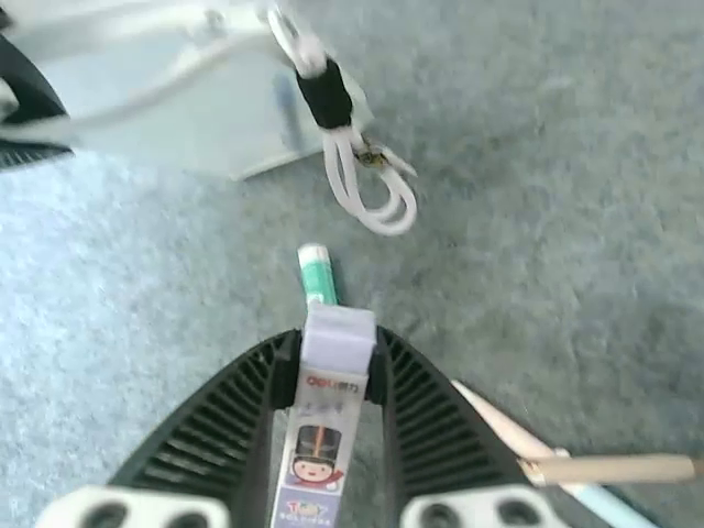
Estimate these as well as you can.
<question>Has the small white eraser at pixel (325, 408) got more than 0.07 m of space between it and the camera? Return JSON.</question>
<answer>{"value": true}</answer>
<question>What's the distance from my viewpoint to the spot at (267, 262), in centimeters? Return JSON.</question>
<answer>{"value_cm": 35.4}</answer>
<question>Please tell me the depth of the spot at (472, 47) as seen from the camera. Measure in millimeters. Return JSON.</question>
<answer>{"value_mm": 371}</answer>
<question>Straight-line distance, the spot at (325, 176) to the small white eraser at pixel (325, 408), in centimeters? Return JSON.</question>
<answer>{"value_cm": 26.3}</answer>
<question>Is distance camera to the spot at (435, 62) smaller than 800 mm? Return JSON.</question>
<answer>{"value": true}</answer>
